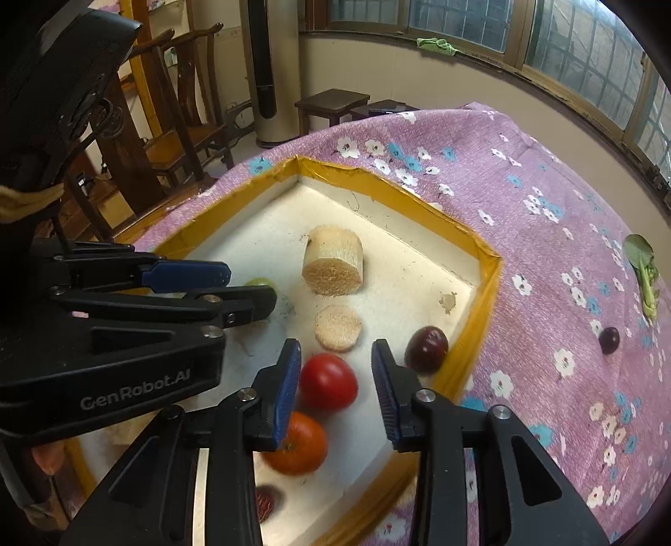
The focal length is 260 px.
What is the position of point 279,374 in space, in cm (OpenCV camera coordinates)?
(-2.0, 3.4, 8.7)

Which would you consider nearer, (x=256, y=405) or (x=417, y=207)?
(x=256, y=405)

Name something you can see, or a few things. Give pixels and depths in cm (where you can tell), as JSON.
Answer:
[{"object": "green leafy vegetable", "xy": [644, 268]}, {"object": "orange tomato", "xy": [300, 444], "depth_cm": 10.1}, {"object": "red tomato", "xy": [328, 380], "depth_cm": 12.1}, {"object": "dark red fruit", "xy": [427, 349], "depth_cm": 13.2}]

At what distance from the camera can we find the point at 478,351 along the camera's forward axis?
4.38 inches

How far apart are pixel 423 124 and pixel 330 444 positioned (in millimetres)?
337

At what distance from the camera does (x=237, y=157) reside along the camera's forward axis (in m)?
1.615

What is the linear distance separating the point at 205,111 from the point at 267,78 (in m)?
0.447

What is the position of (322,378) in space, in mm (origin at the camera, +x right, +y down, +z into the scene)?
(-6, 49, 122)

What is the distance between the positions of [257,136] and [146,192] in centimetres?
133.6

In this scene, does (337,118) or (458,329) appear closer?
(458,329)

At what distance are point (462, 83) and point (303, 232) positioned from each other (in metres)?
1.230

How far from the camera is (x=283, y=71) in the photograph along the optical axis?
1.233 m

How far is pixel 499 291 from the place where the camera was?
166 millimetres

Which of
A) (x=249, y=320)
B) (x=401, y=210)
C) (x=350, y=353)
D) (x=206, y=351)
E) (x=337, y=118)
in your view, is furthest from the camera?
(x=337, y=118)

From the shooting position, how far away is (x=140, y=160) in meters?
0.503

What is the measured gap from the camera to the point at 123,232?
1.917ft

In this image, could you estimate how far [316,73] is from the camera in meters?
1.354

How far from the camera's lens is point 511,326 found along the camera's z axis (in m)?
0.153
